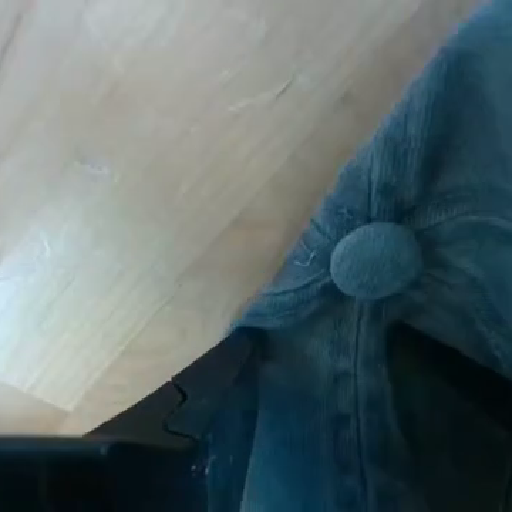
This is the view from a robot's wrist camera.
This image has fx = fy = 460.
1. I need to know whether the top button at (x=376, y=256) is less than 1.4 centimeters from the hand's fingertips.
no
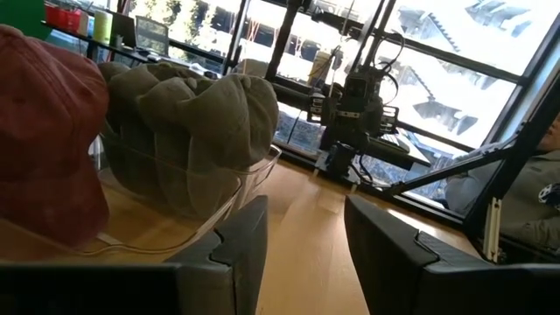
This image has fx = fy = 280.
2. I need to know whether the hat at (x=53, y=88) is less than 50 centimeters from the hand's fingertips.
yes
